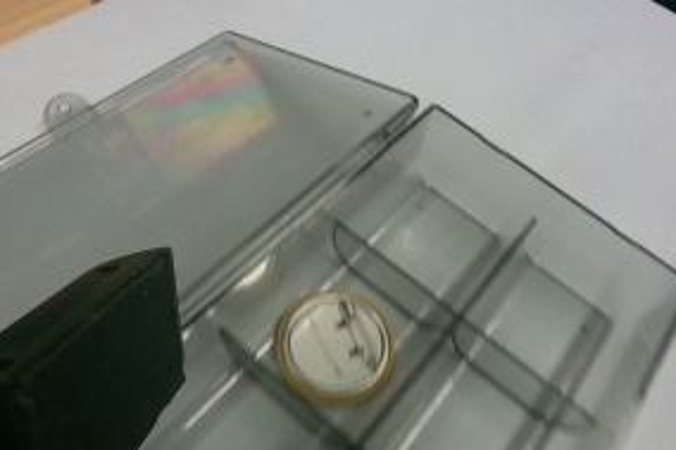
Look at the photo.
Query: Within the frame, could more equal-width items be lined up side by side to the left of the lid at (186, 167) than to its right?
[A] no [B] yes
Result: [A] no
Query: If I poke the lid on its left side, will it slide toward the centre of the photo?
[A] yes [B] no
Result: [A] yes
